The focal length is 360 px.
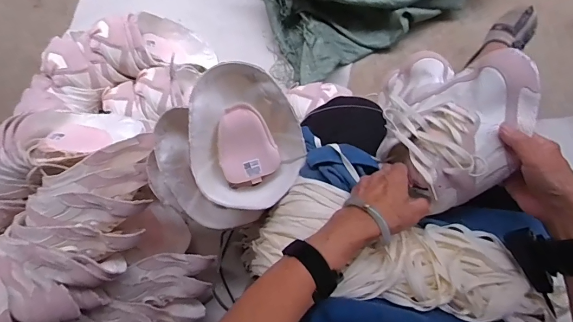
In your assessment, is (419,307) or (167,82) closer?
(419,307)

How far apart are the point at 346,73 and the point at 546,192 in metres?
0.630

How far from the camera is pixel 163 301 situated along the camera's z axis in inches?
28.92

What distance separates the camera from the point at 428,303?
1.447ft

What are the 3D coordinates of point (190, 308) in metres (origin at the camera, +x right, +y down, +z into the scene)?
(-0.206, 0.316, 0.767)

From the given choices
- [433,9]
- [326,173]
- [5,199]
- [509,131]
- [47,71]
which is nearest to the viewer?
[509,131]

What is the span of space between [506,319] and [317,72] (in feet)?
2.031

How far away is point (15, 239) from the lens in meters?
0.594

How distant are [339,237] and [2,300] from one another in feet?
1.834

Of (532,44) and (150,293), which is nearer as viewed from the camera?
(150,293)

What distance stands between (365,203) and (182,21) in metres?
0.820

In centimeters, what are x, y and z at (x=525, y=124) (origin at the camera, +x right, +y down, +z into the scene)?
(28.1, -4.3, 43.1)

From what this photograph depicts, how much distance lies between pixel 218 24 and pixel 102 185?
1.923ft

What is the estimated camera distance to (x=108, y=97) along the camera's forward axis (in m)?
0.797

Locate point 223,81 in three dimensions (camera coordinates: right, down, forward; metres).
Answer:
(-0.084, -0.105, 0.470)

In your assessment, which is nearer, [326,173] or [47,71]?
[326,173]

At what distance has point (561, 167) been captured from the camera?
39.6 cm

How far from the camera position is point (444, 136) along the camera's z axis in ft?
1.471

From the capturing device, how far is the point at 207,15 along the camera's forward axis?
1.000m

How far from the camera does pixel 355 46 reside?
0.950 metres

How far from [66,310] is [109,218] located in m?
0.165

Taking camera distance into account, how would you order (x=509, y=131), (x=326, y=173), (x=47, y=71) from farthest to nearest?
(x=47, y=71), (x=326, y=173), (x=509, y=131)

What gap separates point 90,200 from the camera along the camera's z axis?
22.90 inches
